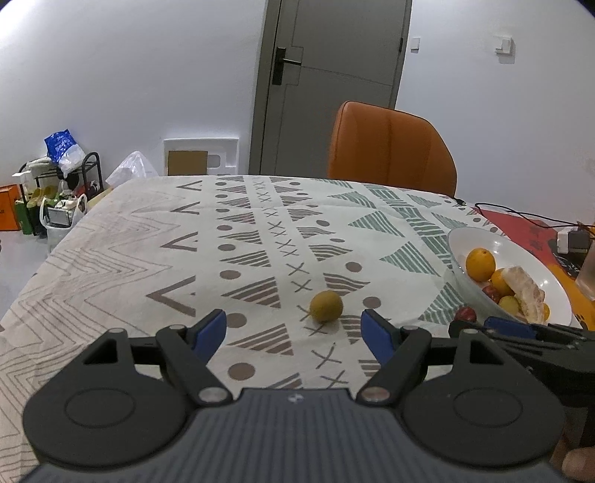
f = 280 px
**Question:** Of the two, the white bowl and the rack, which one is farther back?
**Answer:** rack

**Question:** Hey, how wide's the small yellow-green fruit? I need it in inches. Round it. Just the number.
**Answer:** 1

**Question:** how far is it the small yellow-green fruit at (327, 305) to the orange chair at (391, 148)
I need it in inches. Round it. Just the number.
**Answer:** 29

